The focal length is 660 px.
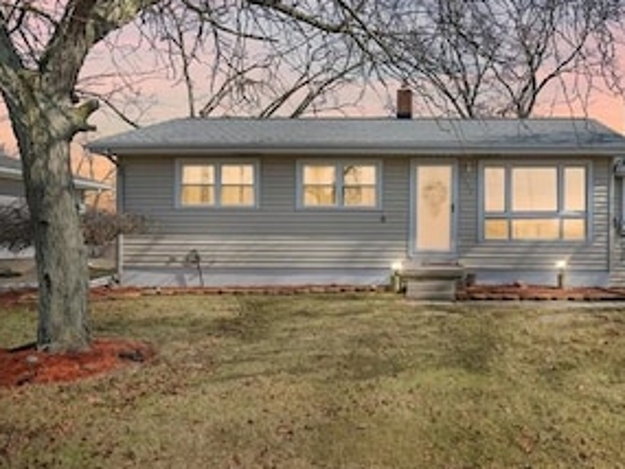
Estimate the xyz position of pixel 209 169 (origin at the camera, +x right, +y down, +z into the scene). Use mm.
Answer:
(-2232, -1458, 15750)

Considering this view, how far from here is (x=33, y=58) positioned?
7.44 meters

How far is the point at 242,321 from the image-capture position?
10.7 m

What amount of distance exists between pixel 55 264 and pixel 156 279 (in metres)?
7.62

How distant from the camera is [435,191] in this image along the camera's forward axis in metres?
14.8

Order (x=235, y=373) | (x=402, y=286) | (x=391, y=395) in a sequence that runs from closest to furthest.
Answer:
(x=391, y=395) < (x=235, y=373) < (x=402, y=286)

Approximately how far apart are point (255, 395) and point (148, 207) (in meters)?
10.0

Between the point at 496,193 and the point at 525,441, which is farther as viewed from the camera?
the point at 496,193

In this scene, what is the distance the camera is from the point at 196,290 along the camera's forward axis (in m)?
14.9

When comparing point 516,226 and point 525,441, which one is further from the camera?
point 516,226

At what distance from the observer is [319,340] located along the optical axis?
8.91m

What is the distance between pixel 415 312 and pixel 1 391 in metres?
6.00

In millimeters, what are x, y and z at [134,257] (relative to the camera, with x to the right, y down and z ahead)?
(-3897, 544, 15996)

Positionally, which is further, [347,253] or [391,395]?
[347,253]

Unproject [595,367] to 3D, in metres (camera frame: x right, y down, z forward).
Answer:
(3.17, 1.50, 6.96)

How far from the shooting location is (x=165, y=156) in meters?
16.0

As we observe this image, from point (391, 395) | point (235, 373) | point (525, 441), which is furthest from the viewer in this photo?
point (235, 373)

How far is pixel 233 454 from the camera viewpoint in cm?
538

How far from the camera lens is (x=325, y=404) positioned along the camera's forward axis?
6.29 m

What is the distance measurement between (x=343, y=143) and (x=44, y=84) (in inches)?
295

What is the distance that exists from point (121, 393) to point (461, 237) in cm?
929

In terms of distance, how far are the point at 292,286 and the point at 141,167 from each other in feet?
14.5

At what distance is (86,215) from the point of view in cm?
1605
